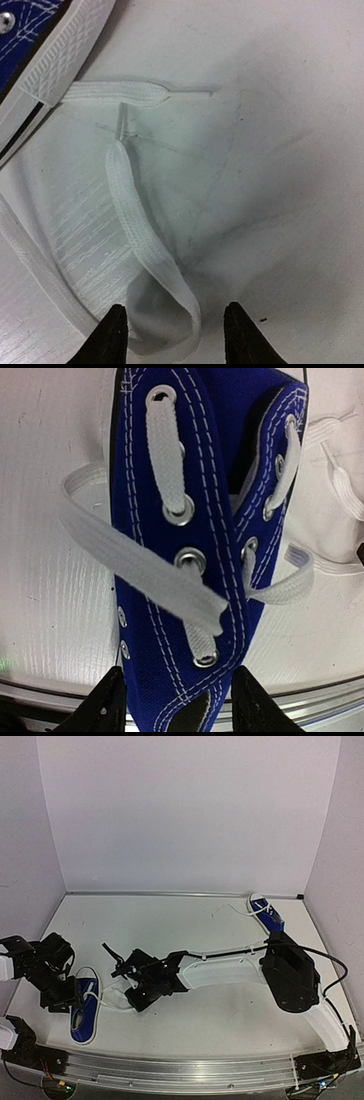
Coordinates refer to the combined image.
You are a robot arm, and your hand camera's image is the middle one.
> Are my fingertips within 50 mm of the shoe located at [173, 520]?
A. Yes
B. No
B
